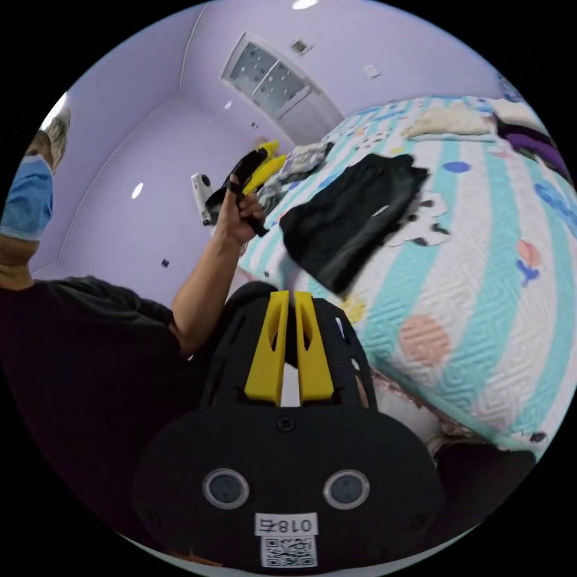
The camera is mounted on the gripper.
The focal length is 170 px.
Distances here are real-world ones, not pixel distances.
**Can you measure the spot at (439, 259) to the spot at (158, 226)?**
I'd say 113 inches.

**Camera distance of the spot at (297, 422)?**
The depth is 2 inches.

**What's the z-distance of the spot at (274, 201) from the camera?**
It's about 29 inches away.

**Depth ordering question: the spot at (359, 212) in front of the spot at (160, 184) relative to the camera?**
Yes.

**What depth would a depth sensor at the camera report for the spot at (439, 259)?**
Depth: 7 inches.

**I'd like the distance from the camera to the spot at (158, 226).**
Estimated at 75 inches.

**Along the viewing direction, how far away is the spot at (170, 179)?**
About 68 inches.

